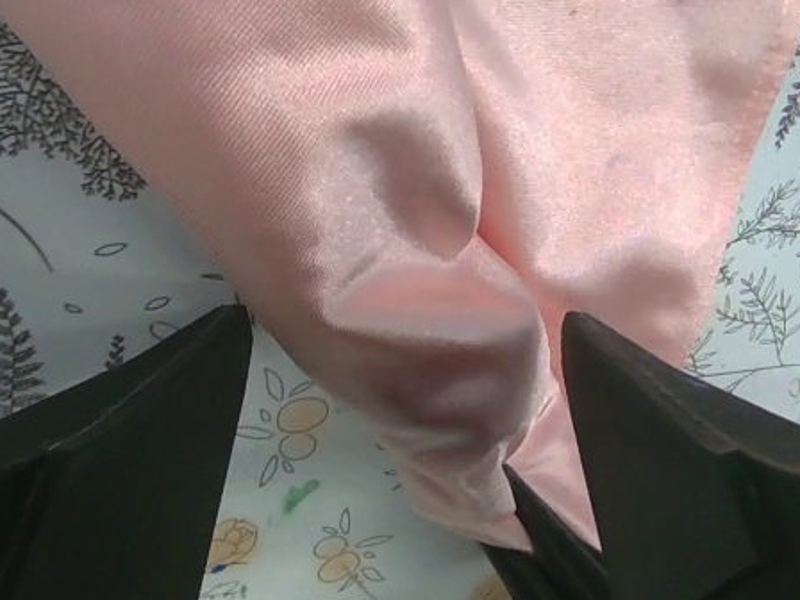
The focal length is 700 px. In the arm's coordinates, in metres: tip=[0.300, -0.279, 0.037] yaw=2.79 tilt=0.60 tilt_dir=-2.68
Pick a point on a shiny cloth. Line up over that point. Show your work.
Shiny cloth: pixel (449, 100)
Where the gripper would land: (402, 326)
Error right in the picture ≈ 0.006 m
Error up in the picture ≈ 0.049 m
Picture right, in the arm's axes = (cos(yaw), sin(yaw)) = (cos(2.79), sin(2.79)) = (-0.939, 0.344)
Picture up, in the arm's axes = (-sin(yaw), cos(yaw)) = (-0.344, -0.939)
Move = error right × picture right + error up × picture up = 0.006 × (-0.939, 0.344) + 0.049 × (-0.344, -0.939) = (-0.022, -0.044) m
New position = tip + move = (0.300, -0.279) + (-0.022, -0.044) = (0.278, -0.323) m
Length of the move = √((-0.022)² + (-0.044)²) = 0.049 m
Already lined up (within 0.02 m)? 0.049 ≥ 0.02, so no
